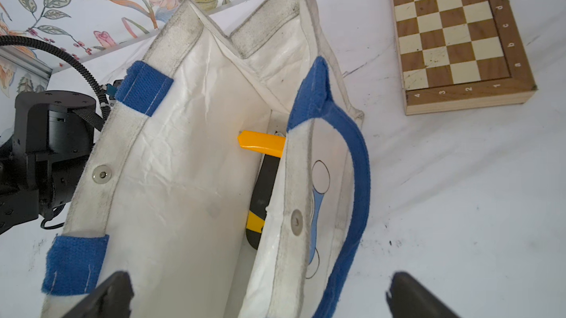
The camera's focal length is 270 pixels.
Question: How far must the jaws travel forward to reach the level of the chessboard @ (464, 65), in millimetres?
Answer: 260

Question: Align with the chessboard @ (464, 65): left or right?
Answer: right

